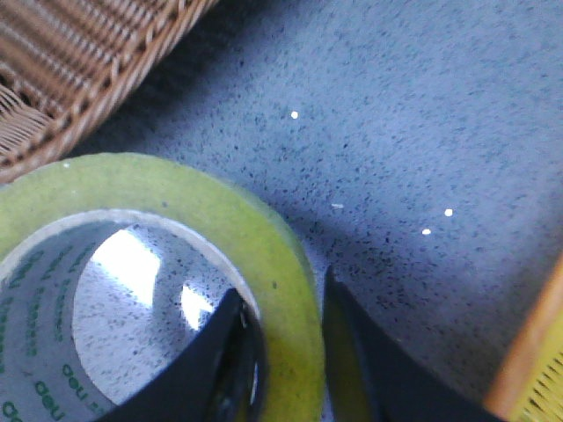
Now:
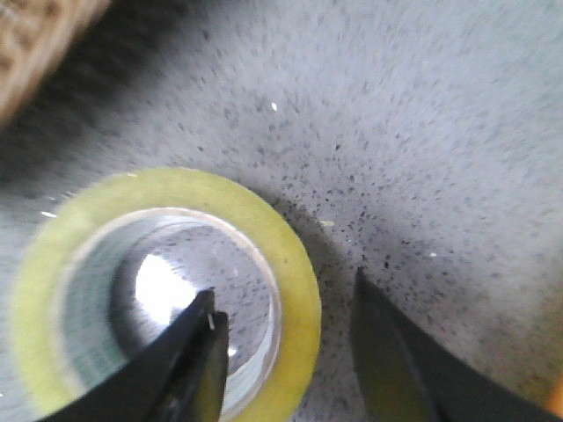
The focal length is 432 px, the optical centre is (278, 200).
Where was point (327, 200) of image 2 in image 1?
[337, 188]
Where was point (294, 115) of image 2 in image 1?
[310, 121]
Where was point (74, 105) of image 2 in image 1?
[140, 115]
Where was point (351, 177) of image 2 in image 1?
[356, 169]
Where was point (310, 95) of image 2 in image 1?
[323, 106]
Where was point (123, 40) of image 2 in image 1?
[178, 67]
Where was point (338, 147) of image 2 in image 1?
[345, 145]
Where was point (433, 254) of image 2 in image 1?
[425, 231]
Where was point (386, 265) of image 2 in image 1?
[387, 239]
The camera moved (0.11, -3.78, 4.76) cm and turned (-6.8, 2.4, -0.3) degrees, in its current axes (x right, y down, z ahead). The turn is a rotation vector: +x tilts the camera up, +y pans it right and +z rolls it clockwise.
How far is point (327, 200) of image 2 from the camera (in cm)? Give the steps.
Match in image 1: (337, 188)
Lens distortion: small
Without the rotation = (337, 188) rotated by (6.8, -2.4, 0.3) degrees = (319, 137)
Disparity in y = 137 - 200 = -63 px
Pixels from centre = 137 - 200 = -63 px
Depth = (focal length · move down - pixels from centre · move ahead) / disparity = (432 · (-3.78) - (-63) · 4.76) / (-63) = (-1632.96 - (-299.88)) / (-63) = -1333.08 / (-63) = 21.2 cm
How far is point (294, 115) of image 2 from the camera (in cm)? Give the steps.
Match in image 1: (310, 121)
Lens distortion: small
Without the rotation = (310, 121) rotated by (6.8, -2.4, 0.3) degrees = (293, 67)
Disparity in y = 67 - 115 = -48 px
Pixels from centre = 67 - 200 = -133 px
Depth = (focal length · move down - pixels from centre · move ahead) / disparity = (432 · (-3.78) - (-133) · 4.76) / (-48) = (-1632.96 - (-633.08)) / (-48) = -999.88 / (-48) = 20.8 cm
